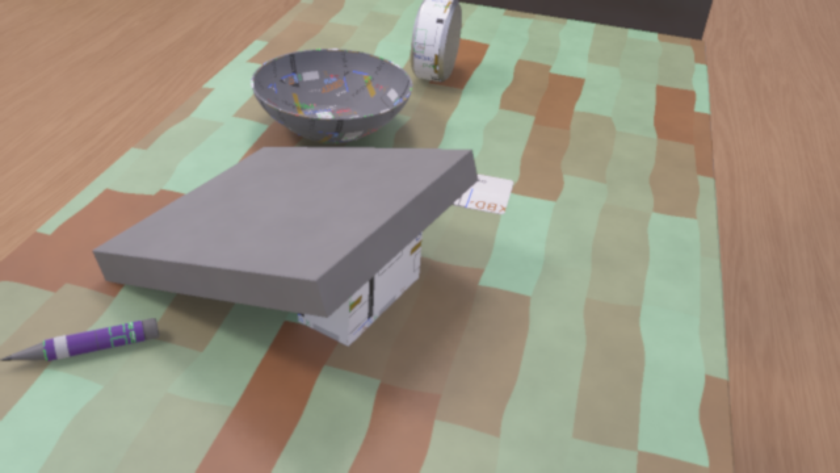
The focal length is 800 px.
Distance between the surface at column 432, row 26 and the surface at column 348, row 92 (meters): 0.11
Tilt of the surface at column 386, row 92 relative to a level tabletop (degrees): 48
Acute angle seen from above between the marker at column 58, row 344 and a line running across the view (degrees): 22
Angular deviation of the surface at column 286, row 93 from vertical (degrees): 46
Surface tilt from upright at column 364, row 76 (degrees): 39
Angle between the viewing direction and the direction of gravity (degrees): 54
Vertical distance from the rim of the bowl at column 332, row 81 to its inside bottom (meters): 0.04
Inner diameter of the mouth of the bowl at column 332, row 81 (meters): 0.14
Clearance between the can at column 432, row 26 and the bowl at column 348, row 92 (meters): 0.04
